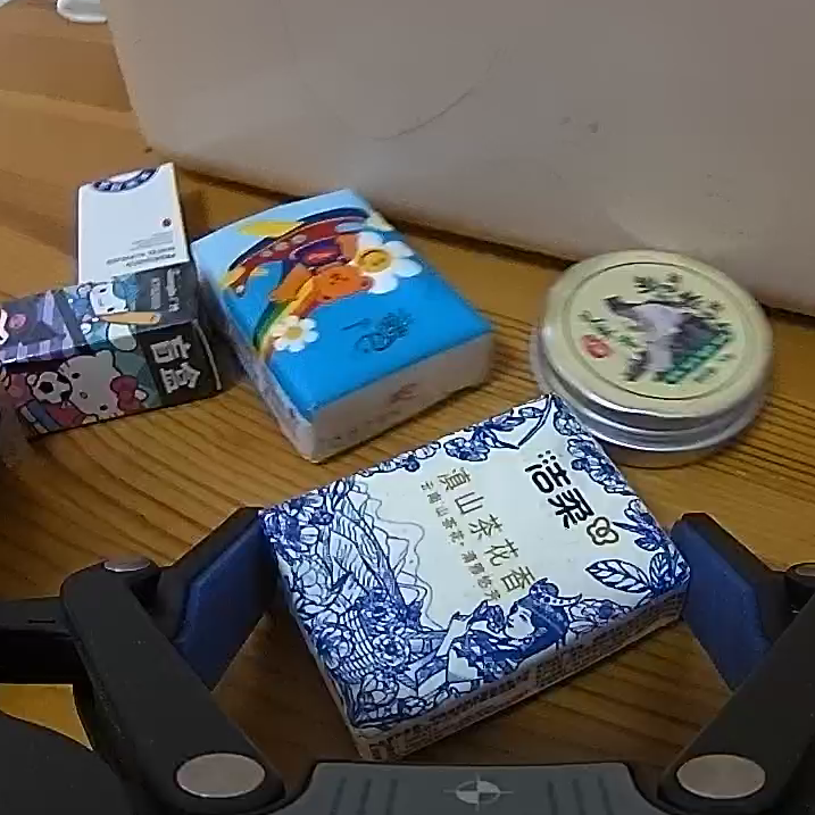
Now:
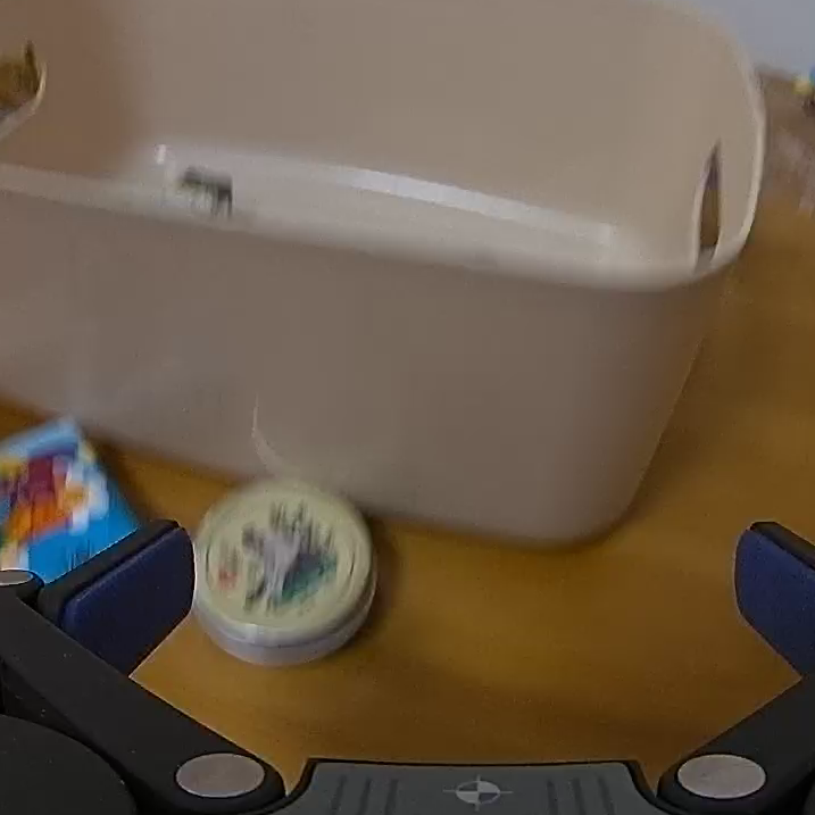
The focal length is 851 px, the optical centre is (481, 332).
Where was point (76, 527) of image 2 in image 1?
[379, 291]
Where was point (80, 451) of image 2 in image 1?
[370, 218]
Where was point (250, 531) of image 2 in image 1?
[616, 301]
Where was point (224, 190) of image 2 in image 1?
out of view
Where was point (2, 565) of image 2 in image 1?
[278, 338]
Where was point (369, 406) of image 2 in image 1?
[797, 123]
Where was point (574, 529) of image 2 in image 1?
out of view
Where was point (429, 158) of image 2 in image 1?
out of view
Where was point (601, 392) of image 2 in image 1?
out of view
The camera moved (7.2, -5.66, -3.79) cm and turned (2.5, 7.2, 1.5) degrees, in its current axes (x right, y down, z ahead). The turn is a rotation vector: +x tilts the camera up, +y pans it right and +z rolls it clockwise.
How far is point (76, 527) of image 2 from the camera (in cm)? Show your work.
In image 1: (379, 291)
Lens distortion: too large to triangulate
Depth by eye ~ 22.4 cm
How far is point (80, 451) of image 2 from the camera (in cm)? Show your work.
In image 1: (370, 218)
Lens distortion: too large to triangulate
Depth by eye ~ 24.4 cm
